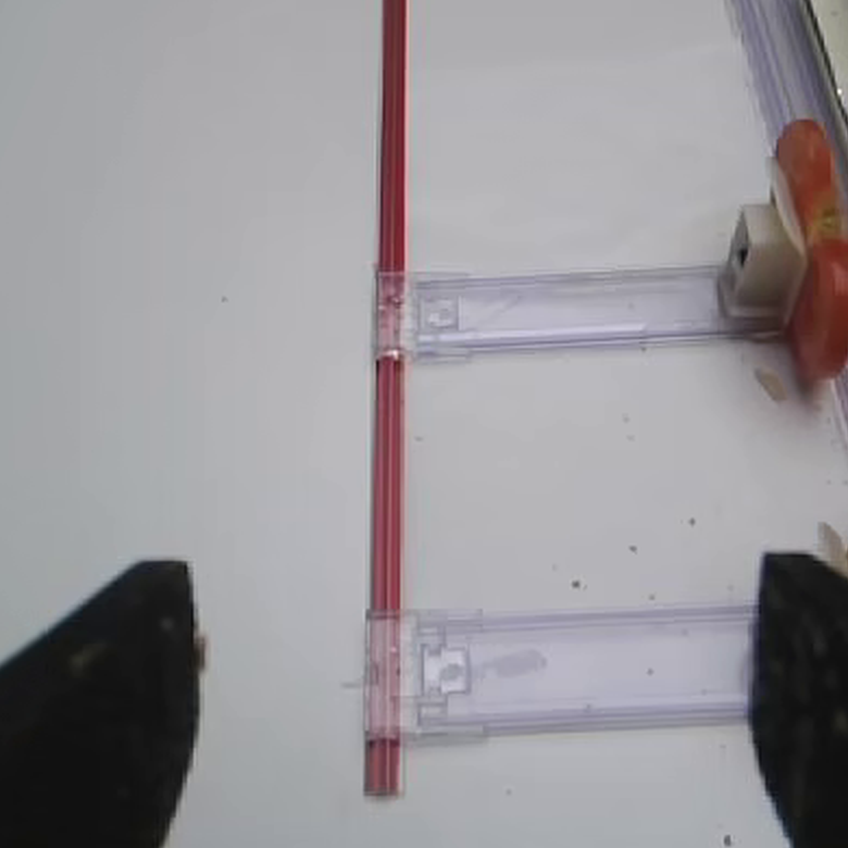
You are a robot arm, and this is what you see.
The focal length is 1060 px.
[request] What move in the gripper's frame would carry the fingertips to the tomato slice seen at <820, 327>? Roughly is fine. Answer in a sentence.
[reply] Move the gripper 116mm right, 39mm down and 227mm forward.
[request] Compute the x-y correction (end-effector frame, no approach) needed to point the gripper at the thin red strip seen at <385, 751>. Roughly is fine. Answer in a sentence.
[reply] Shift 24mm left and 149mm down.
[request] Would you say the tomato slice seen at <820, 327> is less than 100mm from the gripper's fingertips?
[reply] No.
